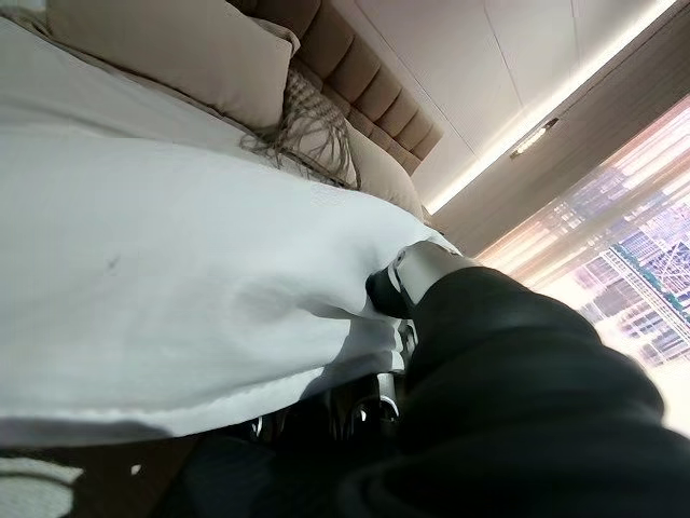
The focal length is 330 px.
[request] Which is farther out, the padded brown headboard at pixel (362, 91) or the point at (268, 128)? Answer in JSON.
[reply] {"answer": "padded brown headboard at pixel (362, 91)"}
